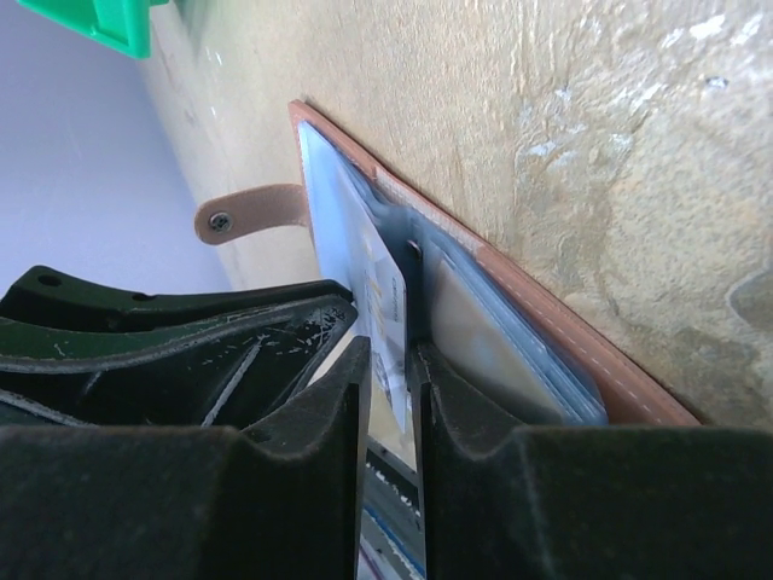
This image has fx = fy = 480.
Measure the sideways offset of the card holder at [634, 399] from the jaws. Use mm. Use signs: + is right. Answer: +44
